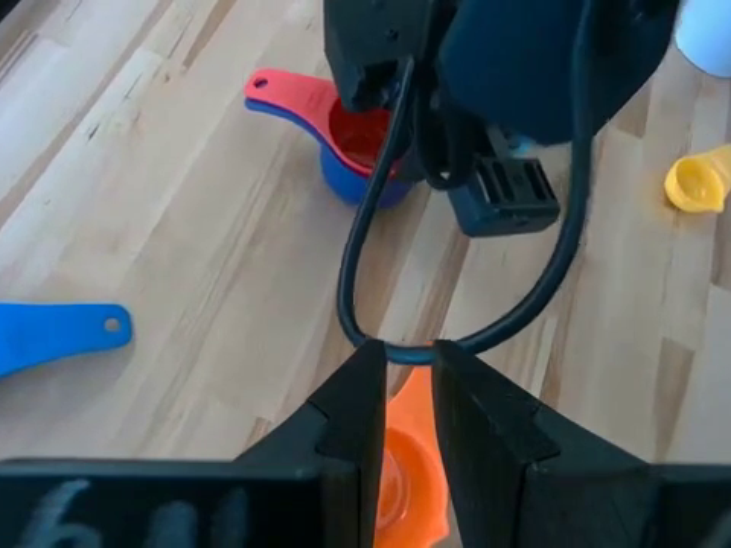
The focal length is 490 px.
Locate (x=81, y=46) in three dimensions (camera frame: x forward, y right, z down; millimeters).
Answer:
(390, -225, -180)

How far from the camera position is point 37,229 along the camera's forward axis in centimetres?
33.9

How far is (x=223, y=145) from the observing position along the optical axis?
0.387 meters

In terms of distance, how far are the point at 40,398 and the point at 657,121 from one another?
577 mm

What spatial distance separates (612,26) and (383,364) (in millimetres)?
113

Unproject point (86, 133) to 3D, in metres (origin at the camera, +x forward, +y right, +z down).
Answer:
(0.368, -0.209, -0.105)

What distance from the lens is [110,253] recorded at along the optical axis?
344 mm

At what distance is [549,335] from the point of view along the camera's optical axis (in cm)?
39.0

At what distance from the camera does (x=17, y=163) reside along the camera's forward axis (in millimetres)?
350

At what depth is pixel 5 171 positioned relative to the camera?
1.139 feet

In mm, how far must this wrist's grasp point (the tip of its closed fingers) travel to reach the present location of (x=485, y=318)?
286

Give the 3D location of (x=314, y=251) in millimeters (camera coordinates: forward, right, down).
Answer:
(373, -38, -17)

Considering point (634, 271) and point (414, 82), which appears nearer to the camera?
point (414, 82)

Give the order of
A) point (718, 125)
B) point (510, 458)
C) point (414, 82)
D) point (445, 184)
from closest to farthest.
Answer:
point (510, 458) → point (414, 82) → point (445, 184) → point (718, 125)

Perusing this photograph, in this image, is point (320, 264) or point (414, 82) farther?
point (320, 264)

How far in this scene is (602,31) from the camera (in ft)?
0.442

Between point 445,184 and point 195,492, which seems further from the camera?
point 445,184

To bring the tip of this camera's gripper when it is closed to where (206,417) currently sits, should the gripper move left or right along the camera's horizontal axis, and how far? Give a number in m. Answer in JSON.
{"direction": "left", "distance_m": 0.115}

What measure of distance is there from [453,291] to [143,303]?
22.5 centimetres

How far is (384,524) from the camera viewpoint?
31.7cm

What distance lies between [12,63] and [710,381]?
2.004 feet

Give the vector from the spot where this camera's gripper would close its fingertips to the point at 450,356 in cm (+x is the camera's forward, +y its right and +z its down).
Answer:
(-1.4, 0.5, -0.4)

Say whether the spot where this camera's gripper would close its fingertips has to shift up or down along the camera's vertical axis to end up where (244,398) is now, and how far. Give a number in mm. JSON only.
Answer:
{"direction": "down", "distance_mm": 63}

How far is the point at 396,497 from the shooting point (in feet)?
1.040

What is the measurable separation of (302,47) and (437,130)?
25.3 cm

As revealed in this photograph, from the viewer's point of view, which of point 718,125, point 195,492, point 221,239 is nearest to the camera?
point 195,492

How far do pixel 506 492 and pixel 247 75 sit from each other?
0.415 metres
